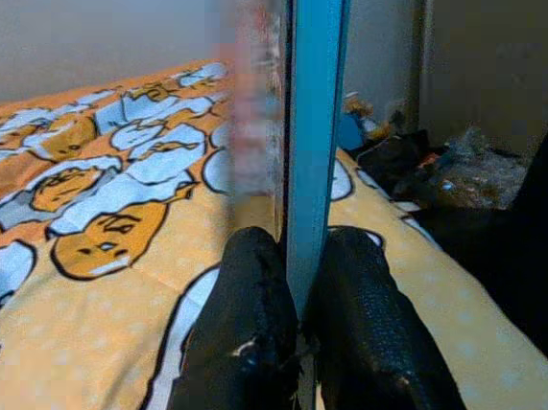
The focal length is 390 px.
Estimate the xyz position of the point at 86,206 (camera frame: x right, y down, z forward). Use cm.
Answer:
(-24.2, 0.2, 49.8)

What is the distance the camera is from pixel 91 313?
1.101 feet

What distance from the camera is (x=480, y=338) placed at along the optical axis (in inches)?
10.73

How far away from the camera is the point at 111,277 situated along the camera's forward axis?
14.66 inches

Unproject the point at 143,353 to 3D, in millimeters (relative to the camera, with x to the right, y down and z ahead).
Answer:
(-99, 112, 291)

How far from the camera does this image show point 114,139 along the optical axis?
0.727 m

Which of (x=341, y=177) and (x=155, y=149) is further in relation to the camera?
(x=155, y=149)

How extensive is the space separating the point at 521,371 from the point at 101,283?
0.347 metres

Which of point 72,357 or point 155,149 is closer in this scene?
point 72,357

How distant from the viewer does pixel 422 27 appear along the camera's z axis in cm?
121.9

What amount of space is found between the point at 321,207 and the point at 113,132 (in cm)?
77.2

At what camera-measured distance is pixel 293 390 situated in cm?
6.8

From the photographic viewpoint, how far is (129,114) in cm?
83.1

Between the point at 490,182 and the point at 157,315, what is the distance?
84.8 cm

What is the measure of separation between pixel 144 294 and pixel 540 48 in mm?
935

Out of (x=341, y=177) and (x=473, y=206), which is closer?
(x=341, y=177)

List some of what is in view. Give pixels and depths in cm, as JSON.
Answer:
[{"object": "thin flat book", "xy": [314, 125], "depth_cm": 7.2}]

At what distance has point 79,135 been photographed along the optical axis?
0.746 m
